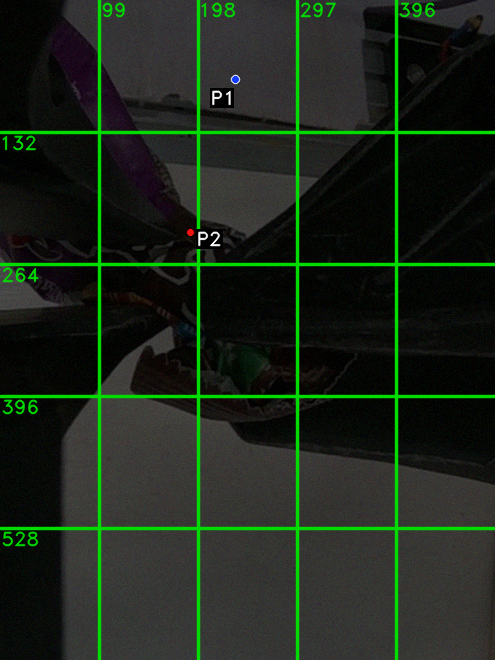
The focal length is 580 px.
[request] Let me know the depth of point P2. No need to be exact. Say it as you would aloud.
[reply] thirteen centimetres
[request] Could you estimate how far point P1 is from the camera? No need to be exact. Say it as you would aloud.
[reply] forty-two centimetres
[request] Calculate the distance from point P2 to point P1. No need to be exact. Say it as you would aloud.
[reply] thirty-four centimetres
